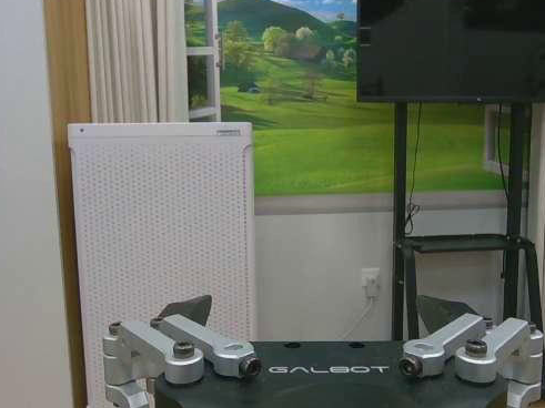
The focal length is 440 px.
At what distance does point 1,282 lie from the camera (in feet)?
4.71

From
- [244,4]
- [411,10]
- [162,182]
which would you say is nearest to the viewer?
[162,182]

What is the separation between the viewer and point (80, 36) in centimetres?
162.6

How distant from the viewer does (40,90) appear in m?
1.37

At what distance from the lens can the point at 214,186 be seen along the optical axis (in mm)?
1385

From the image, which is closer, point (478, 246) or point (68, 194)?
point (68, 194)

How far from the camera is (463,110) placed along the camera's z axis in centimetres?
189.3

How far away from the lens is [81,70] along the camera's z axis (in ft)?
5.35

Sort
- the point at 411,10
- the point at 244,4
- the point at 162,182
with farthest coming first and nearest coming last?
the point at 244,4, the point at 411,10, the point at 162,182

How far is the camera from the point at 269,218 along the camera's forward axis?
6.352ft

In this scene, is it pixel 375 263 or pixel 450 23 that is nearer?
pixel 450 23

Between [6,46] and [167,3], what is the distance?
0.60m

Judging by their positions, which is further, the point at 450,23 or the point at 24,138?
the point at 450,23

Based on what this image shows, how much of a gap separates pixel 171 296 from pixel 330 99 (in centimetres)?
105.0

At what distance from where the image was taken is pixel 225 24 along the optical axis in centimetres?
183.6

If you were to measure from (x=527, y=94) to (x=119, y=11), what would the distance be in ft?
5.27

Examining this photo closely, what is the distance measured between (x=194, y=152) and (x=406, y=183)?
1.01 meters

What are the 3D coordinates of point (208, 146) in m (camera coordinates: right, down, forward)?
(-0.199, -0.178, 1.370)

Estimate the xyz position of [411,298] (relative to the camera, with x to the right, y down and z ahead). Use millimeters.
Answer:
(526, 360, 1631)

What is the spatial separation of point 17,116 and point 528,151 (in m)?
2.00

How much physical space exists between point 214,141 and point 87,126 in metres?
0.39

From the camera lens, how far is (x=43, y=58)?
1360 mm

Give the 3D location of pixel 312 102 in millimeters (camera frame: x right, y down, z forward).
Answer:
(173, -438, 1879)
